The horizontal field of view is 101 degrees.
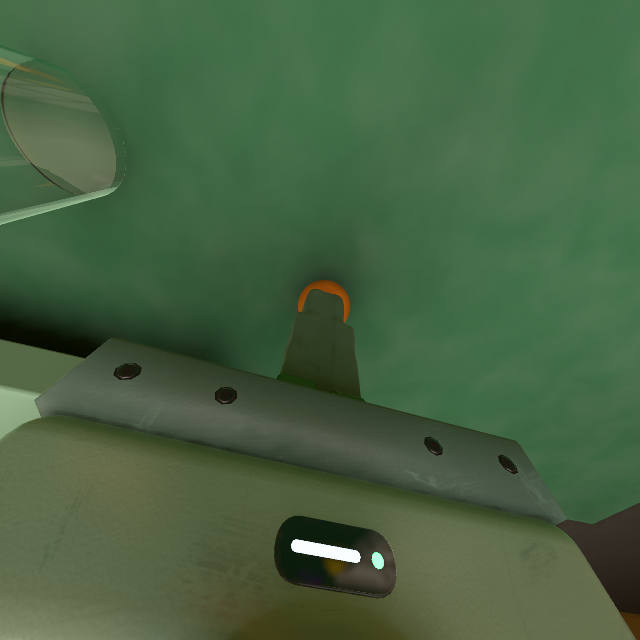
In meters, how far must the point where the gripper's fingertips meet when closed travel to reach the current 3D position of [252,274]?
0.059

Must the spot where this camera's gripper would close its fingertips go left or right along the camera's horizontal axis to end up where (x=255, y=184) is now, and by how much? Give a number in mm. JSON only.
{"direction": "left", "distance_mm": 38}

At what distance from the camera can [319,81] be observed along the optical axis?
124 millimetres

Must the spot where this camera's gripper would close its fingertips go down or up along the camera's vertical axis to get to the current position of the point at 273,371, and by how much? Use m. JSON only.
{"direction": "down", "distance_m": 0.053}

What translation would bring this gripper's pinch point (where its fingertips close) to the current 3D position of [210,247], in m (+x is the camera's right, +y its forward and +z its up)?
(-0.072, 0.017, 0.039)

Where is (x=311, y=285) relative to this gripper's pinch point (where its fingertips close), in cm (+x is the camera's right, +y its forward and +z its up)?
(-0.6, 1.1, 1.4)

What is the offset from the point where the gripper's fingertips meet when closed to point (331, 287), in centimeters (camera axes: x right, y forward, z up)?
(0.6, 0.6, 1.2)

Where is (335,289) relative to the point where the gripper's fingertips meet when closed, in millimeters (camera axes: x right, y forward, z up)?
(8, 7, 11)

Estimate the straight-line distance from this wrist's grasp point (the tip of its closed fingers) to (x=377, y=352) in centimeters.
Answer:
8.2

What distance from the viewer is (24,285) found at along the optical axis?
0.191 metres

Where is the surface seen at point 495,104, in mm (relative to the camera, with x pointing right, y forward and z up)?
(84, 126, 104)

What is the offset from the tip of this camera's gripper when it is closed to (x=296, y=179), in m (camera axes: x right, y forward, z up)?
(-0.014, -0.006, 0.071)

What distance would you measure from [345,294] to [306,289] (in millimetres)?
25

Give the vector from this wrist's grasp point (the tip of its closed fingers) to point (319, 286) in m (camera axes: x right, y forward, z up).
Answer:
(-0.001, 0.007, 0.012)

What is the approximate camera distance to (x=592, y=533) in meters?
2.077

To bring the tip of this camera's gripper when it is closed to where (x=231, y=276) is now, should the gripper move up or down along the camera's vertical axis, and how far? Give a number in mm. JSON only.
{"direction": "up", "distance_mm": 22}

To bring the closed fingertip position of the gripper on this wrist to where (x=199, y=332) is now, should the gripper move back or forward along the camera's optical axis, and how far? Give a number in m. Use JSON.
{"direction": "forward", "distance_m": 0.055}

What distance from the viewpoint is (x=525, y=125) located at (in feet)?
0.425
